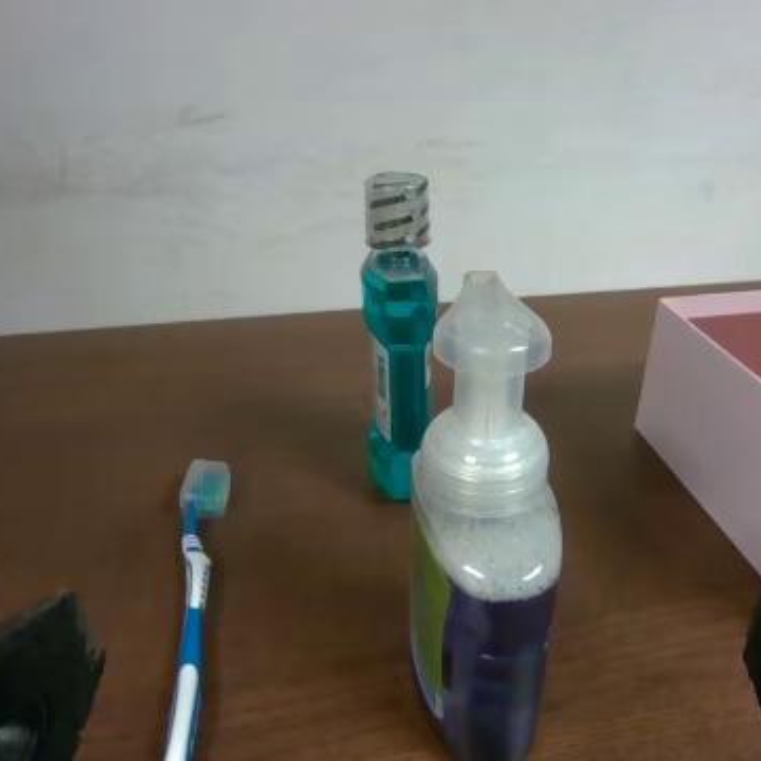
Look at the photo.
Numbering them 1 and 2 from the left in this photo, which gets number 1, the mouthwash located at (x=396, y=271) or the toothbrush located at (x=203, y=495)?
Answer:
the toothbrush
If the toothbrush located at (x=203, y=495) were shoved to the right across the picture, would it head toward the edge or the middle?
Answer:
the middle
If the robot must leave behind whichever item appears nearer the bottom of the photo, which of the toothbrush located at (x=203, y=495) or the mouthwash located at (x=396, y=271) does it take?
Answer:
the mouthwash
